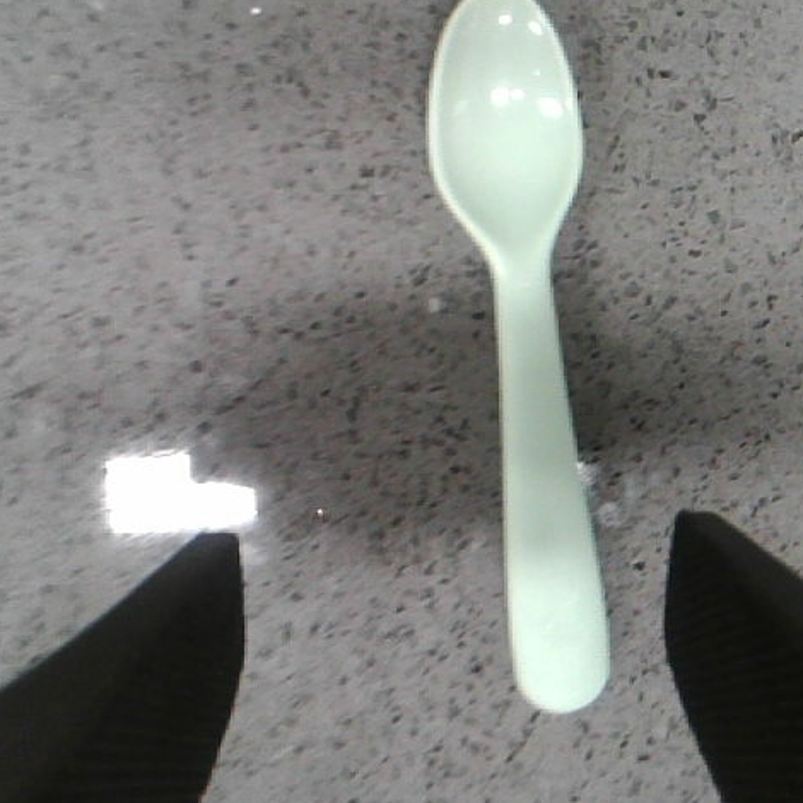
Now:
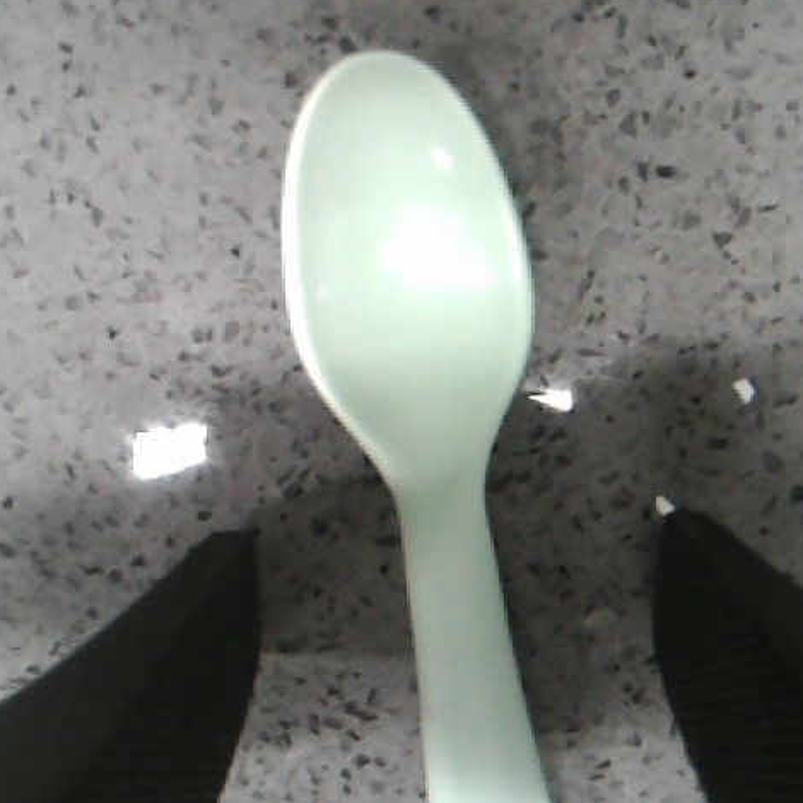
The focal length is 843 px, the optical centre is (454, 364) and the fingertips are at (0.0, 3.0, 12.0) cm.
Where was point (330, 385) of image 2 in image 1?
[452, 193]
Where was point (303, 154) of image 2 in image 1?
[448, 43]
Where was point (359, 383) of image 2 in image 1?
[472, 194]
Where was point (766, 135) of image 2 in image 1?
[725, 53]
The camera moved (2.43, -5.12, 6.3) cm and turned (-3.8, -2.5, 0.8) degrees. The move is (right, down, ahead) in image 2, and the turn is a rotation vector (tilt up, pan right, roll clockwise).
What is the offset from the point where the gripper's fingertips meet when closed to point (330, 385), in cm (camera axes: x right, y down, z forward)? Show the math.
In image 1: (452, 193)
Lens distortion: small
Corrected for the turn = (452, 193) rotated by (3.8, 2.5, -0.8) degrees = (486, 134)
Disparity in y = 134 - 385 = -251 px
Pixels from centre = 134 - 364 = -230 px
Depth = (focal length * move down - pixels from centre * move ahead) / disparity = (843 * (-5.12) - (-230) * 6.3) / (-251) = (-4316.16 - (-1449)) / (-251) = -2867.16 / (-251) = 11.4 cm
Right of the camera = (x - centre x) * depth / focal length = (330 - 454) * 11.4 / 843 = -1.7 cm
Down from the camera = (y - centre y) * depth / focal length = (385 - 364) * 11.4 / 843 = 0.3 cm
From the fingertips = (right, down, depth) - fingertips = (-1.7, 0.3, 11.4) - (0.0, 3.0, 12.0) = (-1.7, -2.7, -0.6) cm
Would the fingertips close on that exact spot? no
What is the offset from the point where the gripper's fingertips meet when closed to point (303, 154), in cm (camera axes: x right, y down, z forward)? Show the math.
In image 1: (448, 43)
Lens distortion: small
Corrected for the turn = (448, 43) rotated by (3.8, 2.5, -0.8) degrees = (480, -23)
Disparity in x = 480 - 303 = 177 px
Pixels from centre = 480 - 454 = 26 px
Depth = (focal length * move right - pixels from centre * move ahead) / disparity = (843 * 2.43 - 26 * 6.3) / 177 = (2048.49 - 163.8) / 177 = 1884.69 / 177 = 10.6 cm
Right of the camera = (x - centre x) * depth / focal length = (303 - 454) * 10.6 / 843 = -1.9 cm
Down from the camera = (y - centre y) * depth / focal length = (154 - 364) * 10.6 / 843 = -2.6 cm
From the fingertips = (right, down, depth) - fingertips = (-1.9, -2.6, 10.6) - (0.0, 3.0, 12.0) = (-1.9, -5.6, -1.4) cm
Would the fingertips close on that exact spot? no
